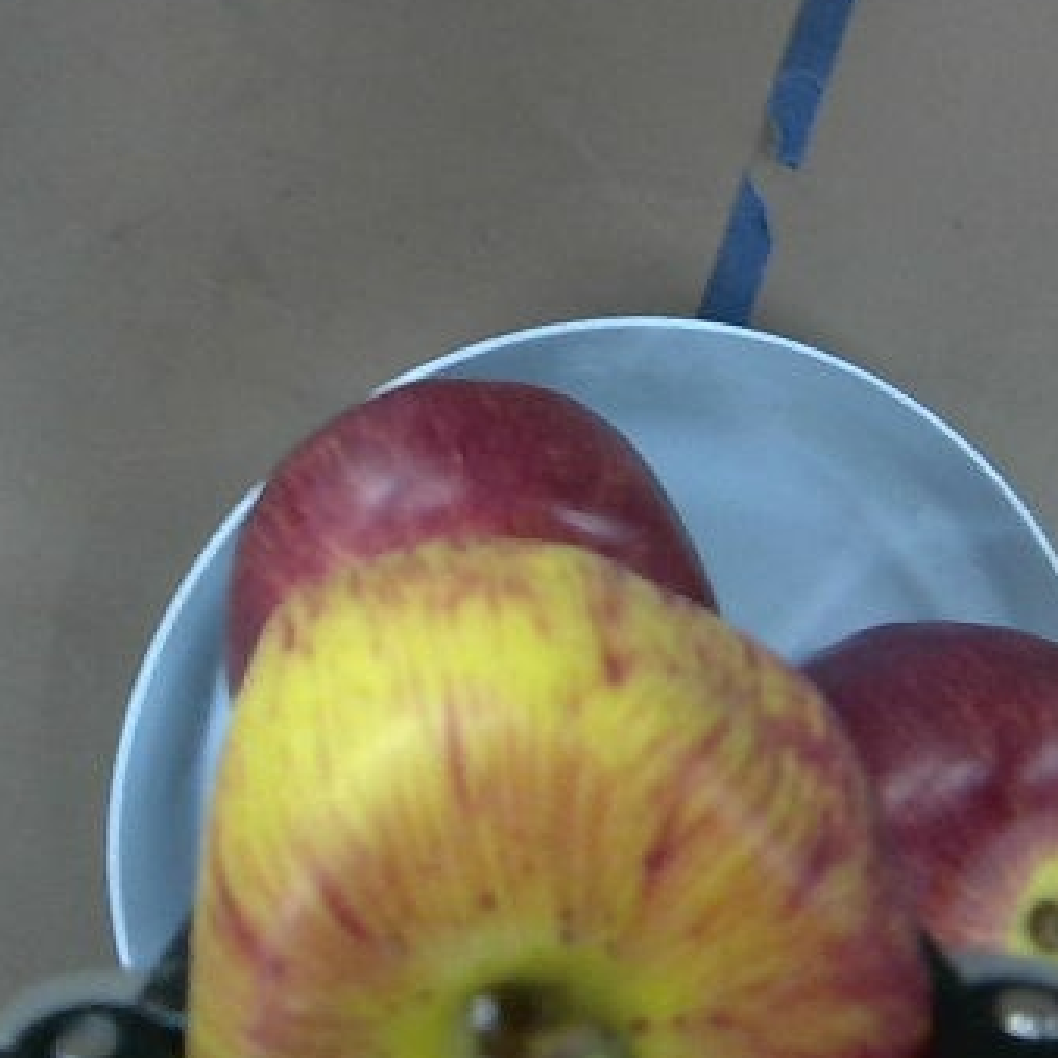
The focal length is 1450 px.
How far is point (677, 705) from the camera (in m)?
0.117
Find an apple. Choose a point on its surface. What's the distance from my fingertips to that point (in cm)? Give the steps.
Where the fingertips would meet: at (533, 888), depth ≈ 16.0 cm
Apple: at (546, 846), depth ≈ 11.2 cm
Ahead = object depth − fingertip depth = 11.2 − 16.0 = -4.8 cm
Right of the fingertips ≈ -0.2 cm
Down from the fingertips ≈ -2.1 cm
Total distance = √(ahead² + right² + down²) = √((-4.8)² + (-0.2)² + (-2.1)²) = 5.2 cm
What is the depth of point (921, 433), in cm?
26.5
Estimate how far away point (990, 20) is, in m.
0.278
